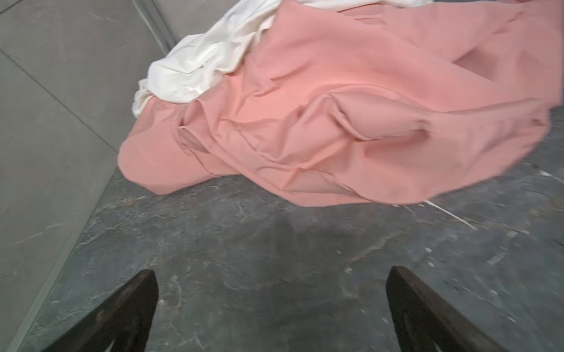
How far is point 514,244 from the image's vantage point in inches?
7.31

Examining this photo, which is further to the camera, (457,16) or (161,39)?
(161,39)

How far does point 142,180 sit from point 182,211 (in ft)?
0.19

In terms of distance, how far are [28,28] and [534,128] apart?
1.868 feet

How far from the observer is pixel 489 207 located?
0.20 m

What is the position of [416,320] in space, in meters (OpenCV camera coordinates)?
(0.043, 0.042, 0.082)

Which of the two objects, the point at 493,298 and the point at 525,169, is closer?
the point at 493,298

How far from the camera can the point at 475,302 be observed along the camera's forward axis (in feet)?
0.57

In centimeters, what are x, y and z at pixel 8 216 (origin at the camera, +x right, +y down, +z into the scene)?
(-32.9, 4.5, 27.7)

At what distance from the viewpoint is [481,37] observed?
0.720 feet

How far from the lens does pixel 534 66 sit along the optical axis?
0.22 meters

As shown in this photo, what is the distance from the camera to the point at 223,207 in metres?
0.26

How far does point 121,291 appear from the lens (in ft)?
0.26

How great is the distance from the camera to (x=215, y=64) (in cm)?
25.0

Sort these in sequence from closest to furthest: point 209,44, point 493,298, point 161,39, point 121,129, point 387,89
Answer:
point 493,298 → point 387,89 → point 209,44 → point 121,129 → point 161,39

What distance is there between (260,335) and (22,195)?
1.103 ft

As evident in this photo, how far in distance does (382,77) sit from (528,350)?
0.20 meters

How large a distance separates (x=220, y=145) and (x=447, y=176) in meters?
0.19

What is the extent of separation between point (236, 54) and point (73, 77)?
29.5 centimetres

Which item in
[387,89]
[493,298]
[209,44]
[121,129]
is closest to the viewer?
[493,298]

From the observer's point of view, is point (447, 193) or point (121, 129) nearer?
point (447, 193)

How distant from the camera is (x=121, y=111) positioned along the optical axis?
423 mm

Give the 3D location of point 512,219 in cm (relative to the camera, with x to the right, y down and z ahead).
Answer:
(17.7, 3.0, 19.4)
